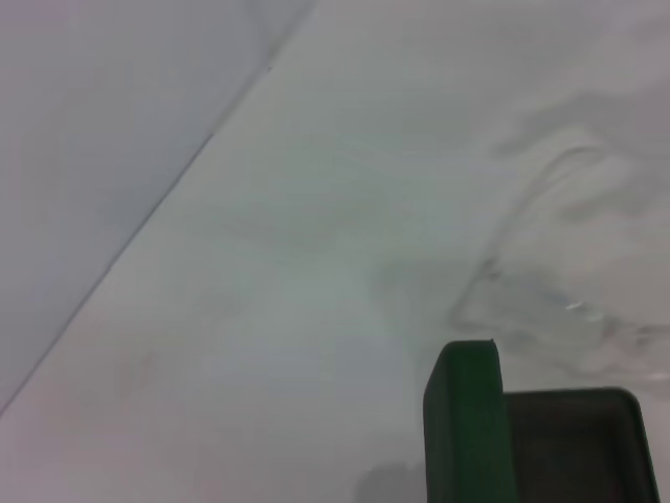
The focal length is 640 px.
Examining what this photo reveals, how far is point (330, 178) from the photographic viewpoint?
455 mm

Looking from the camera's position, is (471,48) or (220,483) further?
(471,48)

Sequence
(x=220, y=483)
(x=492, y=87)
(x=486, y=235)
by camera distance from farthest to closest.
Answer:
(x=492, y=87)
(x=486, y=235)
(x=220, y=483)

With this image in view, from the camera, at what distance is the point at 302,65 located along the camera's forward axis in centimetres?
53.4

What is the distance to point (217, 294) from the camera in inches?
16.44

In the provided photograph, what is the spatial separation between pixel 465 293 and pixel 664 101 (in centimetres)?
19.6

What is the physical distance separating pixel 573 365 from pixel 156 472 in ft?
0.766

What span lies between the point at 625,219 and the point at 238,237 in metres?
0.246

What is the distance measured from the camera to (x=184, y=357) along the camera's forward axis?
39.6 centimetres

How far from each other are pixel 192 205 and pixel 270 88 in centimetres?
12.7

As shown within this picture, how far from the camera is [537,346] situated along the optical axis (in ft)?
1.145

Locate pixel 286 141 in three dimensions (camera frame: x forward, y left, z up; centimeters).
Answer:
(48.6, 3.2, 8.6)

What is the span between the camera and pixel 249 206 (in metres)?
0.456

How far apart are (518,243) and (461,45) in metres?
0.196

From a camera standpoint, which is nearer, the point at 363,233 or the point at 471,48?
the point at 363,233

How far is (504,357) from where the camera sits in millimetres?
349

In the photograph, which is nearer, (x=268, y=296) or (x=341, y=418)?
(x=341, y=418)

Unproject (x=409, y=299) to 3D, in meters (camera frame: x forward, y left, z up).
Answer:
(0.383, -0.049, -0.027)

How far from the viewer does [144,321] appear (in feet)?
1.373

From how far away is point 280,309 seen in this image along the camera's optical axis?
40.0 cm

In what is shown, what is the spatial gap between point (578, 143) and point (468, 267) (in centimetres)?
12.0

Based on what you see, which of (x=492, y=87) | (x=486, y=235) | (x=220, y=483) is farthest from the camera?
(x=492, y=87)

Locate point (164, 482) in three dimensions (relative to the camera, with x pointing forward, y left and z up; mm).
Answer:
(353, 89, -125)
